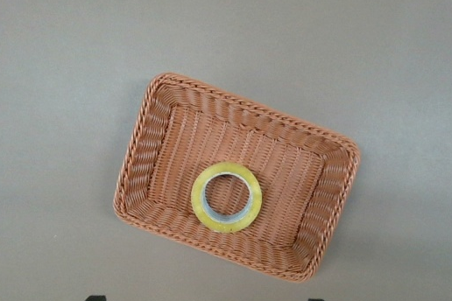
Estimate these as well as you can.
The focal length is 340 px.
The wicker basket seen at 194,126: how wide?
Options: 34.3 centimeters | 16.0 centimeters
34.3 centimeters
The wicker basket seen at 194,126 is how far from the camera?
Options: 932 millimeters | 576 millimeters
576 millimeters
